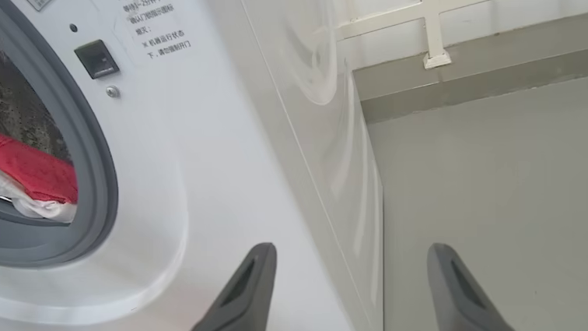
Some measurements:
- Between the point at (59, 9) and the point at (411, 194), what's closest to the camera?
- The point at (59, 9)
- Figure out whether the point at (170, 28) or the point at (435, 125) is nearer the camera.
- The point at (170, 28)
- Can you tell me whether the point at (230, 21) or the point at (534, 10) is closer to the camera?
- The point at (230, 21)
- Work out how far the point at (203, 301) is from the point at (534, 10). Use centimeters.
- Approx. 120.9 cm
- i need the depth for the point at (203, 301)
Use centimeters.
- Approx. 38.1 cm
- In the actual world, the point at (230, 21) is how far from the point at (411, 194), in centimeters?
- Approx. 61.7 cm
- Determine the distance from the point at (170, 28) to the point at (435, 125). Use centimeters.
- Approx. 86.4 cm
